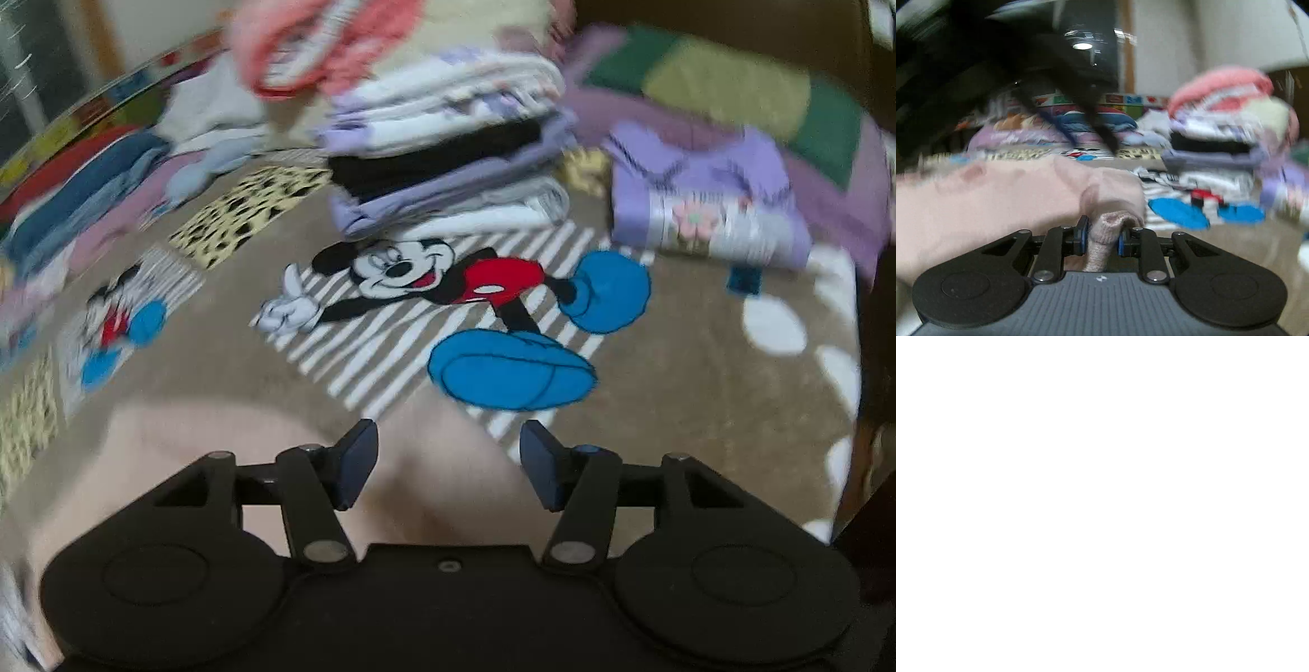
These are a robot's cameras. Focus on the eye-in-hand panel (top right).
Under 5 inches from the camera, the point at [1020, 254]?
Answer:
Yes
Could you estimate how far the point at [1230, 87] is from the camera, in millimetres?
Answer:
Approximately 683 millimetres.
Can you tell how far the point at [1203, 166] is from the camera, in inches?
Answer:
Somewhere near 16.4 inches.
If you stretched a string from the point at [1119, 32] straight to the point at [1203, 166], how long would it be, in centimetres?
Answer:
approx 190.8 centimetres
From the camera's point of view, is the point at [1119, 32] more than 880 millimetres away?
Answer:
Yes
